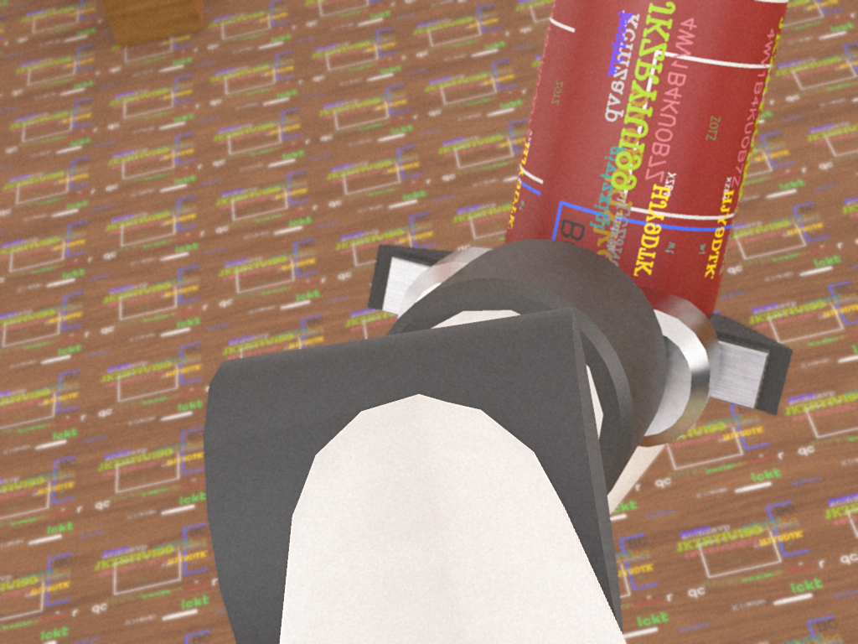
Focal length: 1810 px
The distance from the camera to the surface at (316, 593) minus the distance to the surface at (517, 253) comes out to -22.3 centimeters.
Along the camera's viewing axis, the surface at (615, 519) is 217.6 centimeters out.
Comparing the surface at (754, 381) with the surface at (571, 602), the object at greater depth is the surface at (754, 381).
